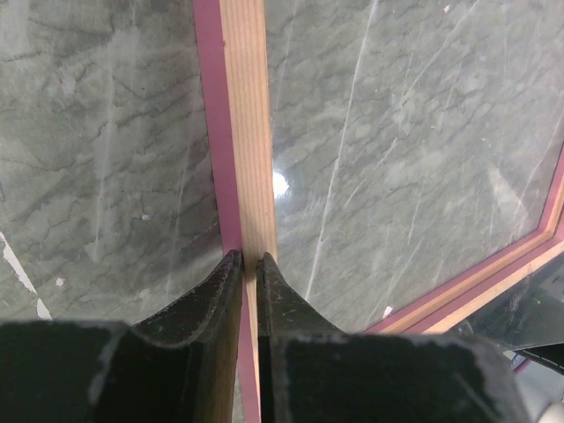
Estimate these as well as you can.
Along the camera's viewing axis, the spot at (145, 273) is 14.6 centimeters out.
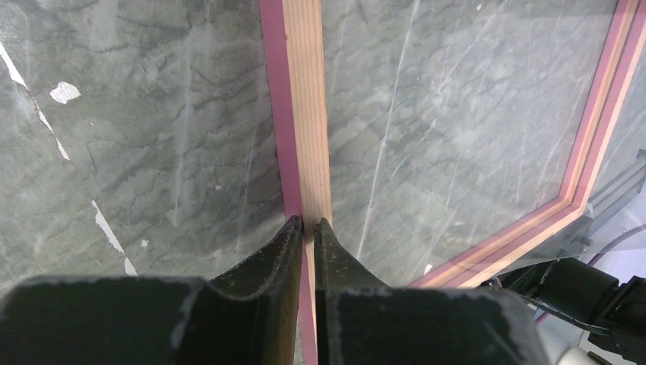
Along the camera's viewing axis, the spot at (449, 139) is 21.3 centimeters out.
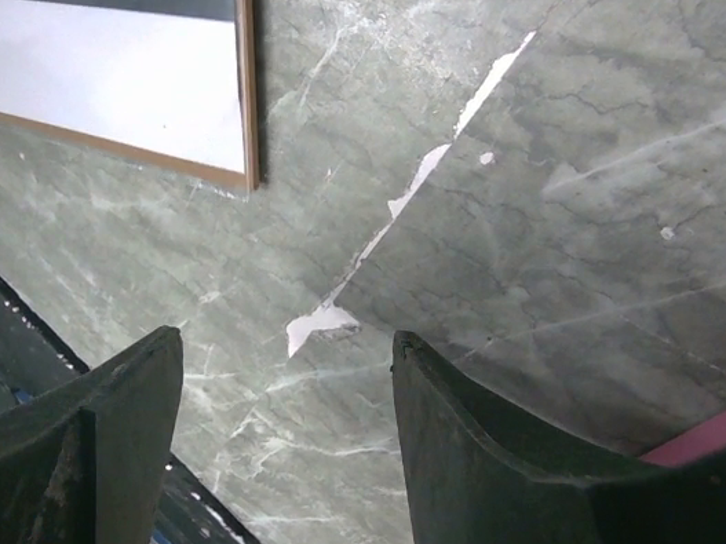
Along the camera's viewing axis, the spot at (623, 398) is 13.6 centimeters out.
